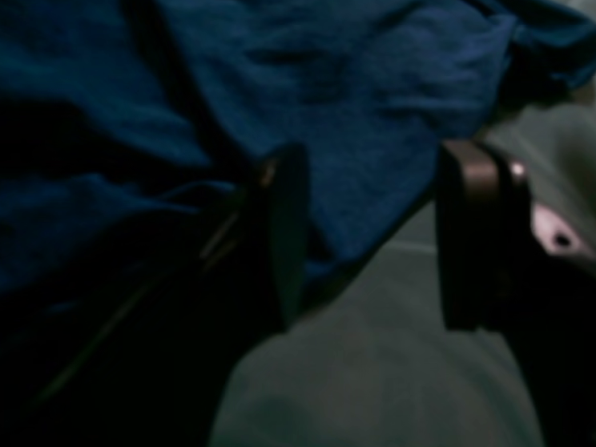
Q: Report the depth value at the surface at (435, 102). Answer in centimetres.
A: 24.1
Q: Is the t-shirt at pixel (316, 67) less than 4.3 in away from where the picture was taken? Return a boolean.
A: False
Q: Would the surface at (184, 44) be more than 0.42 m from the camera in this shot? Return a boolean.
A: False
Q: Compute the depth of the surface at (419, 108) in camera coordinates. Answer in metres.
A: 0.240
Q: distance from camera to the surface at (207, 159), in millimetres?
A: 209
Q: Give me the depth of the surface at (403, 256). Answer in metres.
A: 0.220
